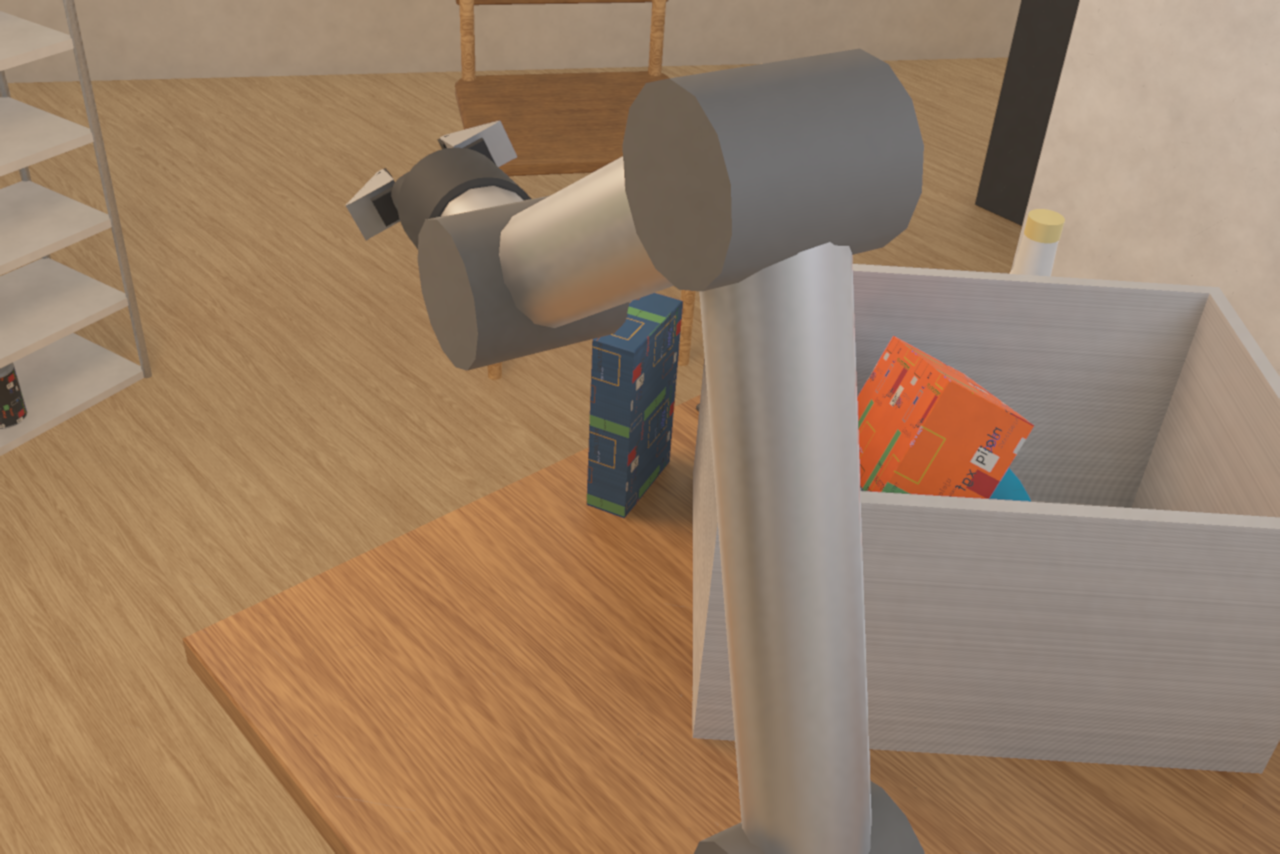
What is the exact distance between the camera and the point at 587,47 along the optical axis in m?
3.84

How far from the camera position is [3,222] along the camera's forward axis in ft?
7.20

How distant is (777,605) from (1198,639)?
0.40 metres

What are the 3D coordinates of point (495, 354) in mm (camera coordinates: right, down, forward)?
(-77, -38, 671)

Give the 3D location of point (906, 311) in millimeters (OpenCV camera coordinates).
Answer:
(213, -92, 1012)

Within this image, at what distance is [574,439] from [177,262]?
1074 millimetres

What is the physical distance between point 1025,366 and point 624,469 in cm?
34.0

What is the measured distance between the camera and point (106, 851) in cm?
158.7

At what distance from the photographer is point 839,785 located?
0.59 meters

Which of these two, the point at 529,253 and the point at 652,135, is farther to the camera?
the point at 529,253

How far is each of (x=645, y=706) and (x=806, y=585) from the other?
1.280ft

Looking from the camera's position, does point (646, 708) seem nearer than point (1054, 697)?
No

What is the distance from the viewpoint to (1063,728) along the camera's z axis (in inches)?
34.17

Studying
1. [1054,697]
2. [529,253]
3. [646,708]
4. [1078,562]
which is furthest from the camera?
[646,708]

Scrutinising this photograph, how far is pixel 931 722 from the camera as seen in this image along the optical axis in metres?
0.87

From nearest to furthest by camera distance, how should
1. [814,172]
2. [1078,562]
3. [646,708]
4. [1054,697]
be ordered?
[814,172] < [1078,562] < [1054,697] < [646,708]

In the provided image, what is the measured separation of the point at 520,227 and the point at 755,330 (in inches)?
7.05

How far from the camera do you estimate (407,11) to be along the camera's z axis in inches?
144.19

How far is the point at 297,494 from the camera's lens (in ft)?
7.11

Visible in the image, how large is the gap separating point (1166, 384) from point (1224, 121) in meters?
0.42

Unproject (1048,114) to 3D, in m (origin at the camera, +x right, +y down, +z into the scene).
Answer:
(0.961, -0.735, 2.979)

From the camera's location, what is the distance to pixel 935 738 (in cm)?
87.8

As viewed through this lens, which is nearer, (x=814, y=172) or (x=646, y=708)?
(x=814, y=172)
